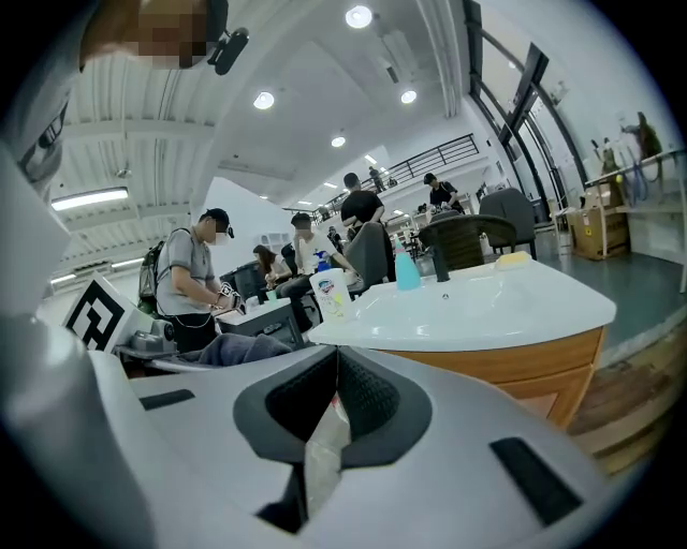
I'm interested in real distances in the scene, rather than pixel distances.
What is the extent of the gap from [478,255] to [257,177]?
19.051 feet

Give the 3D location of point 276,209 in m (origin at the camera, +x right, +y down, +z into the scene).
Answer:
(-1.805, -1.699, 4.255)

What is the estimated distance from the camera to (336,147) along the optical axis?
4703 millimetres

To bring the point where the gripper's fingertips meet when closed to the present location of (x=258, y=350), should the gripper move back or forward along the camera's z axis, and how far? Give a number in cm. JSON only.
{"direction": "forward", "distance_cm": 2.1}

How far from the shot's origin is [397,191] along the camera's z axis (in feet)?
16.904

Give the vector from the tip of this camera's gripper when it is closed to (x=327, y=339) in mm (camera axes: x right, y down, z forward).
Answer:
(-23, 111, 257)

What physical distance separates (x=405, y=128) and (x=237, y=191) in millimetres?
5652

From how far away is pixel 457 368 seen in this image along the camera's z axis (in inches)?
8.12

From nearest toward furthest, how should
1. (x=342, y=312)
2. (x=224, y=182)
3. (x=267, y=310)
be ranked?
(x=342, y=312)
(x=267, y=310)
(x=224, y=182)

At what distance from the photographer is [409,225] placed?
4.948m

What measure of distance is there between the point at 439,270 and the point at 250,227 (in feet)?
13.224

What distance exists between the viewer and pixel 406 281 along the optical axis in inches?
20.71

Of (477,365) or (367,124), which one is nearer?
(477,365)

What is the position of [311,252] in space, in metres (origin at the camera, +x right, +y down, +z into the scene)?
(-0.303, -0.183, 1.694)

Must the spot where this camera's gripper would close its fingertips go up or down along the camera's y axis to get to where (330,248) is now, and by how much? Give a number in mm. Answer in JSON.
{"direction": "up", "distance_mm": 290}

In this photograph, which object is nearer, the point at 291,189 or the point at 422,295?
the point at 422,295

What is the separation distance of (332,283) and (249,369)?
340mm

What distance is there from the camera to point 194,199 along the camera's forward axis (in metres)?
2.041

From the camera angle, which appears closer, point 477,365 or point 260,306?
point 477,365

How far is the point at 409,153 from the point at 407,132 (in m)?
0.821

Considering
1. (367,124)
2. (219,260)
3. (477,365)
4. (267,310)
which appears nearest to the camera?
(477,365)

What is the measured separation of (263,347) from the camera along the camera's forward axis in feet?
0.432

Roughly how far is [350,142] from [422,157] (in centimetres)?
244.6

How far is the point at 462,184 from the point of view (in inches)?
158.29

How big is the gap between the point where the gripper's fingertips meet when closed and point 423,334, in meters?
0.213

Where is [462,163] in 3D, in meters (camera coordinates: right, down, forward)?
(3.724, -3.263, 3.755)

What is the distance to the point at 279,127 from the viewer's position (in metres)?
3.276
